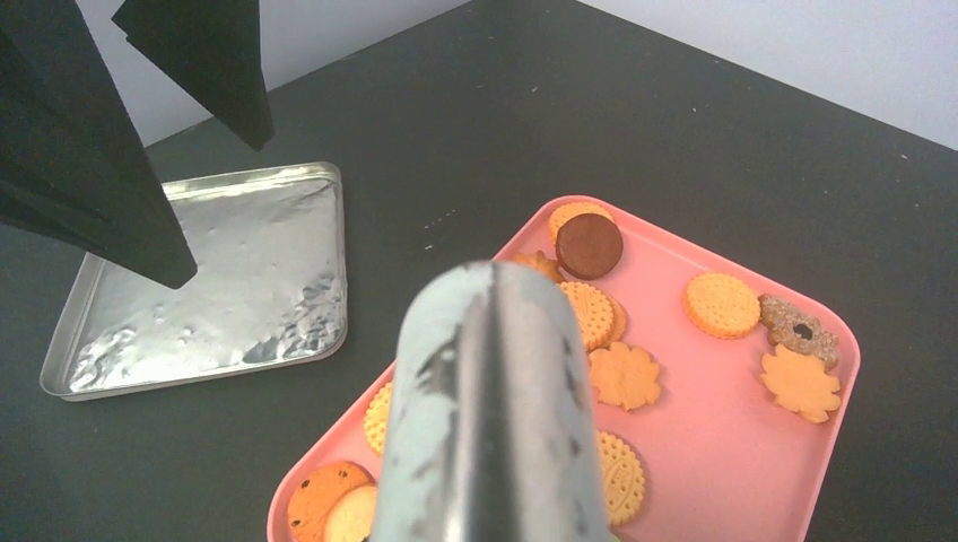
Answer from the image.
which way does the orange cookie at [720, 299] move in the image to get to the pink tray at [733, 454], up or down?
down
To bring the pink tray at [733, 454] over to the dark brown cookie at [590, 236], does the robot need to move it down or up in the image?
up
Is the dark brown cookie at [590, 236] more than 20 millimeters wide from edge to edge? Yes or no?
yes
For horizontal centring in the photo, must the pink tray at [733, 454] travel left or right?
left
